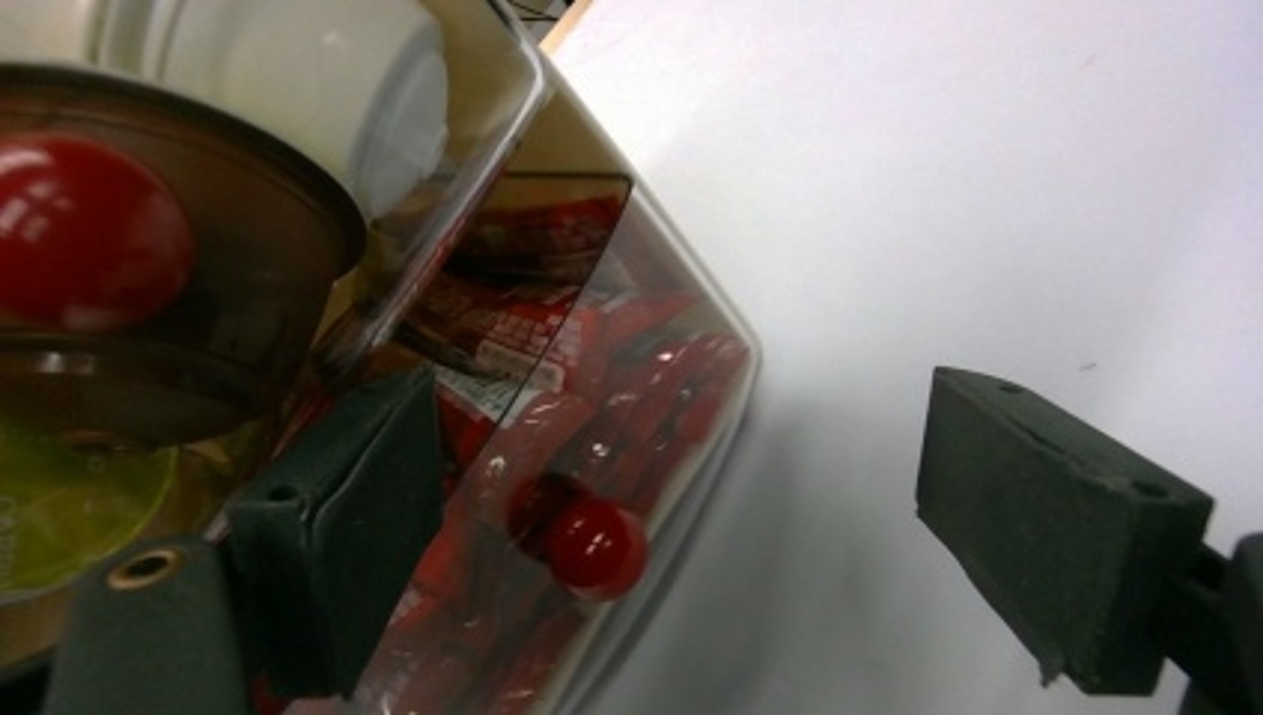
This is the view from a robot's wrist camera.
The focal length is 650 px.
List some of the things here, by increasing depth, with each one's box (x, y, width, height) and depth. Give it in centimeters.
1. red ball: [0, 131, 194, 203]; 5.4 cm
2. brown plastic bowl: [0, 63, 366, 381]; 8.0 cm
3. green plastic lid: [0, 423, 179, 182]; 8.6 cm
4. red ball: [545, 498, 101, 104]; 10.6 cm
5. red snack packet: [399, 274, 295, 122]; 11.8 cm
6. clear plastic container: [268, 0, 492, 712]; 12.1 cm
7. red snack packet: [554, 334, 194, 181]; 13.7 cm

